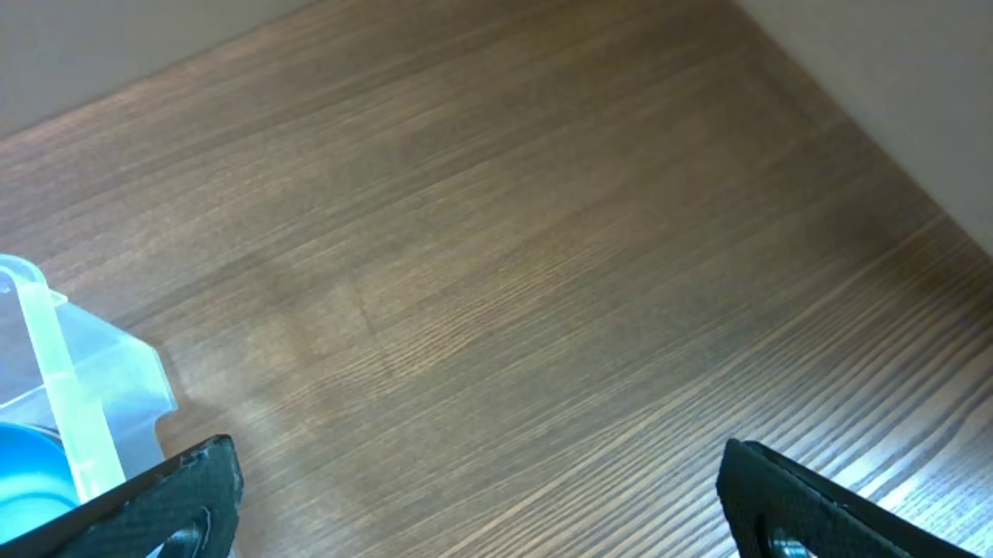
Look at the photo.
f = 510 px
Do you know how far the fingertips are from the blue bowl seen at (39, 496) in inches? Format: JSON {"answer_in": 15.1}
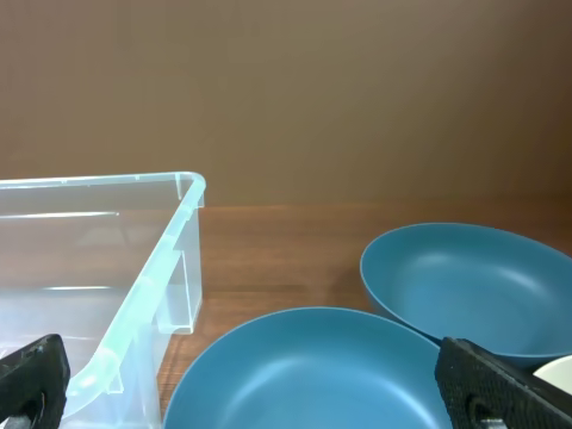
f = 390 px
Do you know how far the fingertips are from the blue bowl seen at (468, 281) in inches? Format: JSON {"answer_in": 15.0}
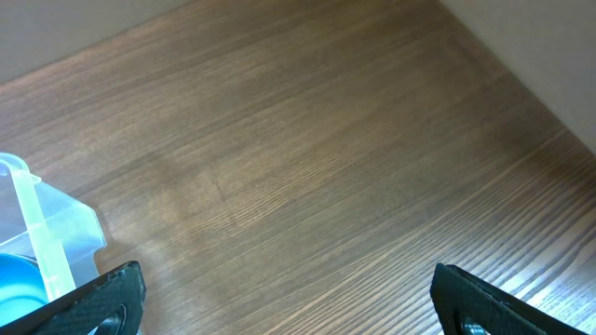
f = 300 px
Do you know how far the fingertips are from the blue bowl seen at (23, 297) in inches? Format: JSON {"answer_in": 15.2}
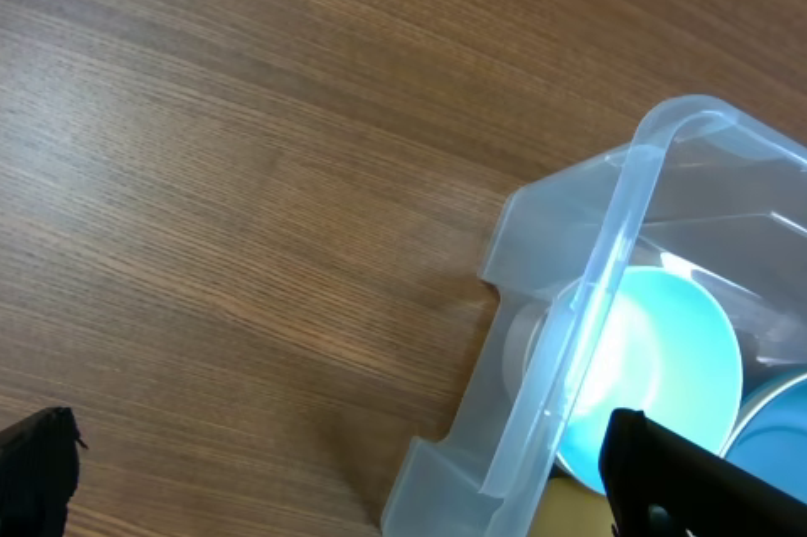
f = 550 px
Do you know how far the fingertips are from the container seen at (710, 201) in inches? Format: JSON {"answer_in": 10.4}
